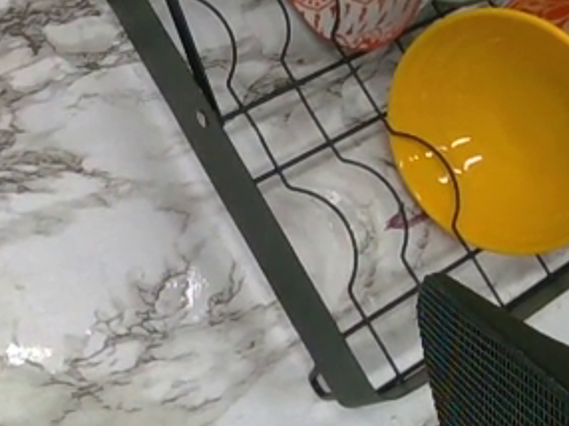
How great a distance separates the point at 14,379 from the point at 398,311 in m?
0.201

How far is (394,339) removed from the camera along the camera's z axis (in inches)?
16.61

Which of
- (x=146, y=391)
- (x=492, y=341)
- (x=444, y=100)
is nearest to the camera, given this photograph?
(x=492, y=341)

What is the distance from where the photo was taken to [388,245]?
1.435ft

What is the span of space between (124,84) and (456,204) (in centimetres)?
19.3

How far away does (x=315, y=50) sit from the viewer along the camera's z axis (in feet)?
1.502

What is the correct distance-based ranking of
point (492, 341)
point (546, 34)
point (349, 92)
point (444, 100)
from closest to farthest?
point (492, 341) < point (546, 34) < point (444, 100) < point (349, 92)

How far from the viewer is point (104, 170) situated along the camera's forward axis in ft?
1.331

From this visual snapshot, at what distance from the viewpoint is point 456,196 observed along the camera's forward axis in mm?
430

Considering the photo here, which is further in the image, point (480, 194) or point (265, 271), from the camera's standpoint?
point (480, 194)

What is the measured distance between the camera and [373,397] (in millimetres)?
351

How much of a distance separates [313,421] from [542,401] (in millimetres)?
317

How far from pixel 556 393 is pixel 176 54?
293 millimetres

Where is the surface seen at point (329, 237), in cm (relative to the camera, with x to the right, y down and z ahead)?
(2.4, 1.3, 42.9)

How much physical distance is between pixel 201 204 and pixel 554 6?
20.7cm

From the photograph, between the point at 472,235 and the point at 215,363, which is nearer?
the point at 215,363

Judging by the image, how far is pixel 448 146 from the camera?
0.428 m

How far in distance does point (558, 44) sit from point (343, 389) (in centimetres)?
18.4

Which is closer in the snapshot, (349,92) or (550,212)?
(550,212)

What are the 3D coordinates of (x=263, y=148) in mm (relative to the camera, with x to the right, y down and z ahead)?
(-12, -36, 433)

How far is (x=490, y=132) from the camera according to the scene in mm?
411

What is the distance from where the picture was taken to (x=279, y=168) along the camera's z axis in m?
0.418

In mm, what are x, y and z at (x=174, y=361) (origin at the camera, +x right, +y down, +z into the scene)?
(-55, 74, 388)
